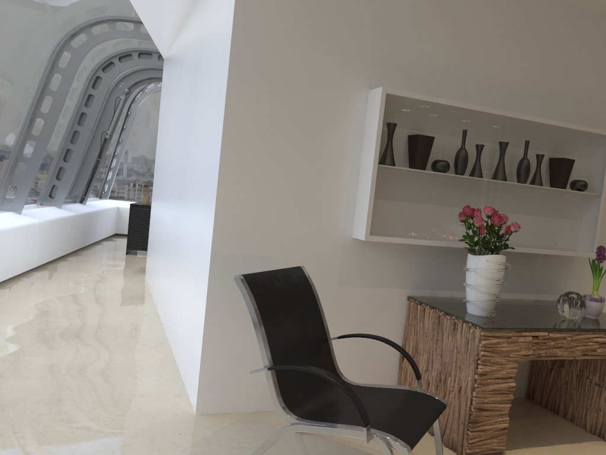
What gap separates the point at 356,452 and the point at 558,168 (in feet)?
7.71

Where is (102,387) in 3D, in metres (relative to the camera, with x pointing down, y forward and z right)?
(1.02, 3.33, -1.27)

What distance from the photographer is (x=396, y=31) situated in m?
3.29

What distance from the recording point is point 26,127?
641cm

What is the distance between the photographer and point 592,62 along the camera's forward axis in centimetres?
388

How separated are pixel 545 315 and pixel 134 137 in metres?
9.66

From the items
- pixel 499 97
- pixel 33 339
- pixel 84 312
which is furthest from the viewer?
pixel 84 312

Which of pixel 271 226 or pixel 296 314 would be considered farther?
pixel 271 226

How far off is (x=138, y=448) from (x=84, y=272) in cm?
475

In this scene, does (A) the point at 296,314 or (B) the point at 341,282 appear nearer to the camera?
(A) the point at 296,314

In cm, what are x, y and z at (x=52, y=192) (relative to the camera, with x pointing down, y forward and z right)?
(-53, 808, -385)

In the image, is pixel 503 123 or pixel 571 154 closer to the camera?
pixel 503 123

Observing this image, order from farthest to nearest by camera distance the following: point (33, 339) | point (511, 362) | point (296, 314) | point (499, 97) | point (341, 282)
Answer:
point (33, 339) → point (499, 97) → point (341, 282) → point (511, 362) → point (296, 314)

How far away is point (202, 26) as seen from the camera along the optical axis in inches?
156

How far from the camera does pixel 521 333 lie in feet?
9.50

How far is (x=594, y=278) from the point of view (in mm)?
3442

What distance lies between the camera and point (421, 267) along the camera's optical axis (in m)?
3.54

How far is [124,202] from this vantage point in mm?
11321

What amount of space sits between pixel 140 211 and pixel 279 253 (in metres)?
6.13

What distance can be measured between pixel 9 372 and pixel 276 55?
104 inches

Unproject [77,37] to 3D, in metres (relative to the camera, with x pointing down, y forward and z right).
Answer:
(-2.40, 6.62, -2.84)

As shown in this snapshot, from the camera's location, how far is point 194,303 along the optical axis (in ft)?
11.1

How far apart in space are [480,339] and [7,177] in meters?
5.95
